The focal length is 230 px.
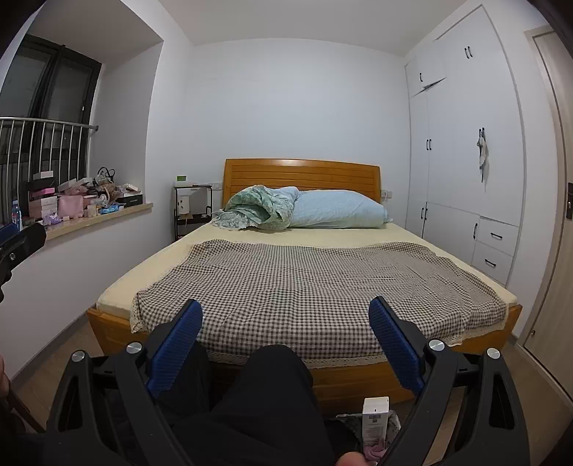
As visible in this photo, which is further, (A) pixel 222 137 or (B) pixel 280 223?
(A) pixel 222 137

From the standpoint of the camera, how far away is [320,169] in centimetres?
235.9

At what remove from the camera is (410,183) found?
244.2cm

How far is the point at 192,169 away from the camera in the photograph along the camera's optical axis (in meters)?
2.33

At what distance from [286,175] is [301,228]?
842 mm

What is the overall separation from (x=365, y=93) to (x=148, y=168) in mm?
2507

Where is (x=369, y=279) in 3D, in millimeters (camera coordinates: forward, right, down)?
(815, 322, 178)

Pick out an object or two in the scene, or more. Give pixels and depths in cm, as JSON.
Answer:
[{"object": "small white box", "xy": [375, 416], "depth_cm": 45.1}]

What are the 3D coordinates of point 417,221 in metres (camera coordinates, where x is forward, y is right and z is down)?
(2.268, 1.507, -0.143)

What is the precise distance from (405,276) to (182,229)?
2060mm

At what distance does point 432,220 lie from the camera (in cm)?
196.2

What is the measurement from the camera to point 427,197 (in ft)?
6.81

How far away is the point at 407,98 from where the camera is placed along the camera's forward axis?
7.316 ft

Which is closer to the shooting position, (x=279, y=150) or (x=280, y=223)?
(x=280, y=223)

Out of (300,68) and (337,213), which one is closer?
(337,213)

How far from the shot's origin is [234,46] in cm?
204.1

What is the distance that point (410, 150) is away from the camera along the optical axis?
2.38 m

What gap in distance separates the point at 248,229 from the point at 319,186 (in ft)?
3.56
